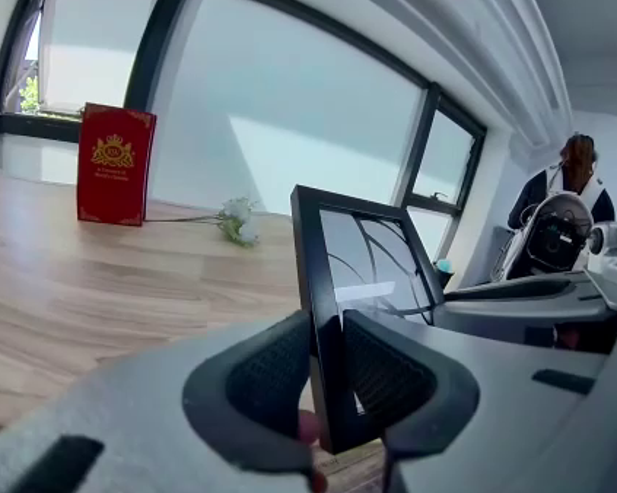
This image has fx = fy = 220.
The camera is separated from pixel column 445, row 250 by 80 inches.
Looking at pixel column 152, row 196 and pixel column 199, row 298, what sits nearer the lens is pixel column 199, row 298.
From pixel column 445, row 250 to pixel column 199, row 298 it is 90 inches.
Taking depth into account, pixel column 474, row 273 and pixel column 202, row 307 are 100 inches apart.
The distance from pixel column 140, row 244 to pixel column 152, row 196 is 30 inches.
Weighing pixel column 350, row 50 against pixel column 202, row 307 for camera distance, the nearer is pixel column 202, row 307.
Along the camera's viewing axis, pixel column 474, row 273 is 79 inches out.
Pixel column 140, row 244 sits 16 inches from the camera.
